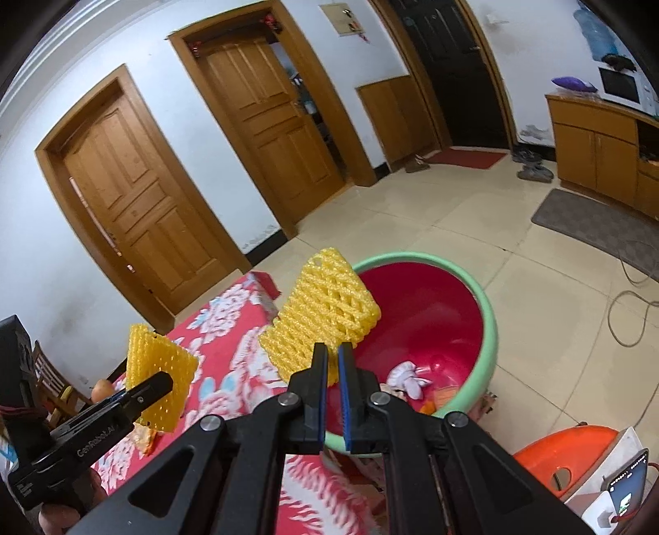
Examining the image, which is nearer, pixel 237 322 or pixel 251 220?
pixel 237 322

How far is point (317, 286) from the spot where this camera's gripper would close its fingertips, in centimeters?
3.8

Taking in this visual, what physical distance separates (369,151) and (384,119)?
0.35m

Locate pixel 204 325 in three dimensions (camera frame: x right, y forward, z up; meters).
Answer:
(-0.227, 0.413, -0.071)

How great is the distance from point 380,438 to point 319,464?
0.454 ft

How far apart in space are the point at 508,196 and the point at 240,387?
161.3 centimetres

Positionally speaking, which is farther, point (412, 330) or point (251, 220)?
point (251, 220)

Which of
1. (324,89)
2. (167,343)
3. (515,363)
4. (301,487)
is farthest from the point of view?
(324,89)

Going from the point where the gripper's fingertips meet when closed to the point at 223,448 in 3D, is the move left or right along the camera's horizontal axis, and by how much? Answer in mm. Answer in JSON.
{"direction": "left", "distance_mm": 33}

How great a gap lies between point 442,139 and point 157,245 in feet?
9.52

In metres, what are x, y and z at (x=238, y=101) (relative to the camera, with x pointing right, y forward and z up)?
(-0.745, 1.556, 1.502)

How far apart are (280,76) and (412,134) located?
1394mm

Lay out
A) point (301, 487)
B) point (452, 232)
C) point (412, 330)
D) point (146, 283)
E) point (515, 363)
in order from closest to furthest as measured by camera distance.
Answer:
point (301, 487) < point (412, 330) < point (515, 363) < point (452, 232) < point (146, 283)

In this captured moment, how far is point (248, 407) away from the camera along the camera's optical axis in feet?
0.77

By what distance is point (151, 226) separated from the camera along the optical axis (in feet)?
5.30

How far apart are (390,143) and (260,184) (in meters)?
1.27

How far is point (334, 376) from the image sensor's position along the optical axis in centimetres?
12.4

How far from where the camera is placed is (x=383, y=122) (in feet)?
6.26

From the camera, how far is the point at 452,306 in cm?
30.5

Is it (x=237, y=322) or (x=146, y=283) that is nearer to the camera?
(x=237, y=322)

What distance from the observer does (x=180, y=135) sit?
4.208 ft

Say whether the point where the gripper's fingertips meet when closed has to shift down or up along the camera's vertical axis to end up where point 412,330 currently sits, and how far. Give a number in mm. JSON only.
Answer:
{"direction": "down", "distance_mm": 38}

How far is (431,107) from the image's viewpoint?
192.8cm

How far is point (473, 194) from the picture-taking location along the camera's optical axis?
1340 millimetres

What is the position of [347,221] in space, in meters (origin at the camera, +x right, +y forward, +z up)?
(0.128, 1.791, 0.468)

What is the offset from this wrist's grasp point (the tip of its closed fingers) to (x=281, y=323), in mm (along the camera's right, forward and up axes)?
(-28, 10, 16)

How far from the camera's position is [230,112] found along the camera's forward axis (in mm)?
1541
